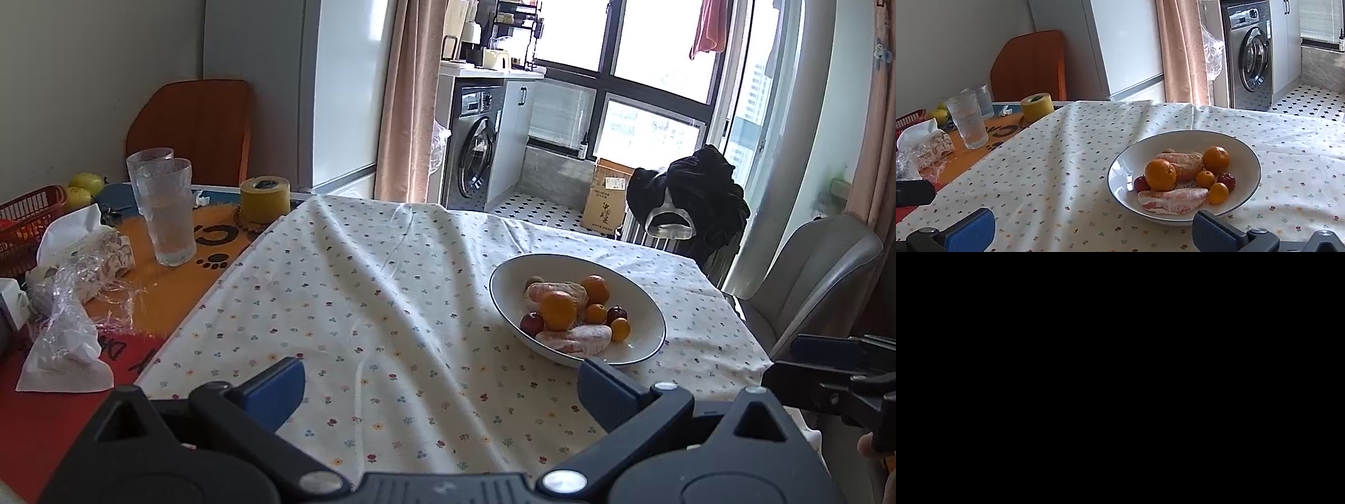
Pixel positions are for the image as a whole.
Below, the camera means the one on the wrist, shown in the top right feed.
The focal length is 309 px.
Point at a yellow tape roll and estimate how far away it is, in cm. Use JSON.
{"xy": [1036, 105], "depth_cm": 75.0}
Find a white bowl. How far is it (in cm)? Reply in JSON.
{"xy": [1121, 171], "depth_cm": 43.7}
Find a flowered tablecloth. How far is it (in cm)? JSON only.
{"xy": [1067, 154], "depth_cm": 55.0}
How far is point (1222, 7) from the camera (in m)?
1.513
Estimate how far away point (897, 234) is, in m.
0.433
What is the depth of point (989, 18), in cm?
141.0
